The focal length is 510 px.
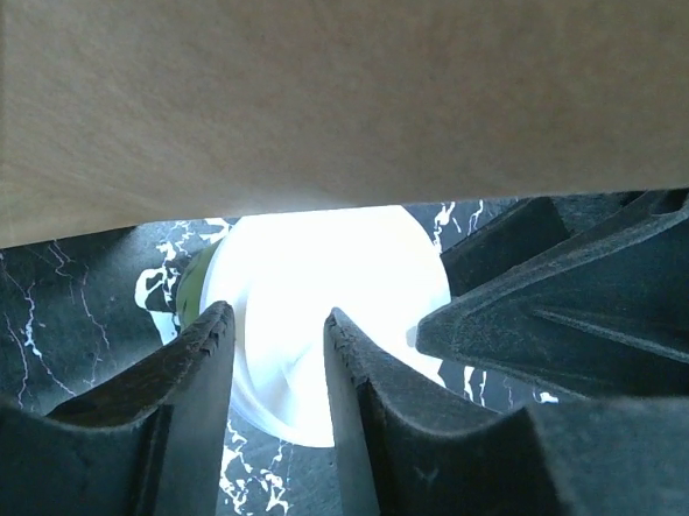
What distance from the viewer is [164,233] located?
0.250 metres

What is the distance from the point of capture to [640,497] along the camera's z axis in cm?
3.2

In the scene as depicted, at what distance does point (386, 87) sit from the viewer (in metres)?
0.073

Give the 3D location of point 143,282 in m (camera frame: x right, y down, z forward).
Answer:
(-0.101, 0.012, 0.243)

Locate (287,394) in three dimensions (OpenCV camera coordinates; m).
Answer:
(-0.017, 0.041, 0.150)

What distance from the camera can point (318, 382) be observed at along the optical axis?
15.5 centimetres

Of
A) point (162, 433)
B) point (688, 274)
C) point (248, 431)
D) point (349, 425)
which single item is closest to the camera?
point (162, 433)

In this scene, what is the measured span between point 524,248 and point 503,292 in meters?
0.049

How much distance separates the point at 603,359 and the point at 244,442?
0.610ft

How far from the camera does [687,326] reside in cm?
14.2

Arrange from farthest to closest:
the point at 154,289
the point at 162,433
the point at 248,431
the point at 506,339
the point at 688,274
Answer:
the point at 248,431 → the point at 154,289 → the point at 506,339 → the point at 688,274 → the point at 162,433

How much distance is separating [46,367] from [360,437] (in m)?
0.200

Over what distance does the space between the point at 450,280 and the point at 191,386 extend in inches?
5.49

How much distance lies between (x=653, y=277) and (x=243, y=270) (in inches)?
4.33

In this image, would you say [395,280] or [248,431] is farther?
[248,431]

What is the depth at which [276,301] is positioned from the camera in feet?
0.484

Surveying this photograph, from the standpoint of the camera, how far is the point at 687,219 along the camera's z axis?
0.427 ft

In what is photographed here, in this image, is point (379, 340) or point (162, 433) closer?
point (162, 433)

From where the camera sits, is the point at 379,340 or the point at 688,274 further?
the point at 379,340

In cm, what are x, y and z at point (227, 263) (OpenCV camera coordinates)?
(-3.6, 0.2, 15.2)

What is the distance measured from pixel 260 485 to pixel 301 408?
0.146 m

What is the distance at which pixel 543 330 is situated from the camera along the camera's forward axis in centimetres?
15.3

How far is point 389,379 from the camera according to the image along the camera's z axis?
3.56 inches
